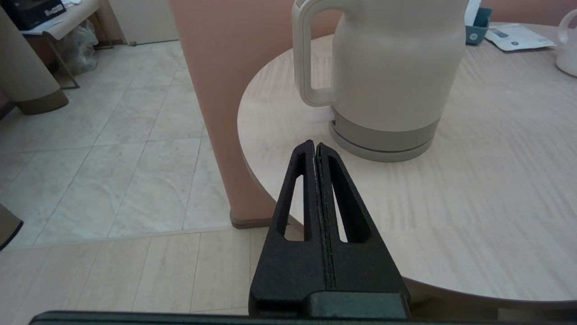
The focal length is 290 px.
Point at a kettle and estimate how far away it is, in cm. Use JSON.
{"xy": [391, 76], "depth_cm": 28.9}
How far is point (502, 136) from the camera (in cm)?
38.7
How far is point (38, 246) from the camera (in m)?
1.16
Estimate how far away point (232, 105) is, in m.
0.78
